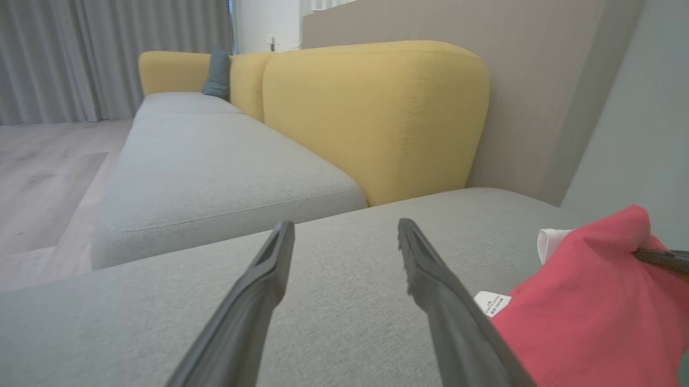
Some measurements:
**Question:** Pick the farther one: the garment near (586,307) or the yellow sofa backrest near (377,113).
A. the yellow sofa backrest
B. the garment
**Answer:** A

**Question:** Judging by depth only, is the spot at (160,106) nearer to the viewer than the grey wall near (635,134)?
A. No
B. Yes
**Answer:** A

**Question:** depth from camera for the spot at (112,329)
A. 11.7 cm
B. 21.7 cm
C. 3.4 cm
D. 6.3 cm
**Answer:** B

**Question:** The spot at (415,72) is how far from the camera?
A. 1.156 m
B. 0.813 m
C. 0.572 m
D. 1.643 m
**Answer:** C

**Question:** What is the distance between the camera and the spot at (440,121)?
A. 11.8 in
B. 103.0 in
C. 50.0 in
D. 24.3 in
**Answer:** D

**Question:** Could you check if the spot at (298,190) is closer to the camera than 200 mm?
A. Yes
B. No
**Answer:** B

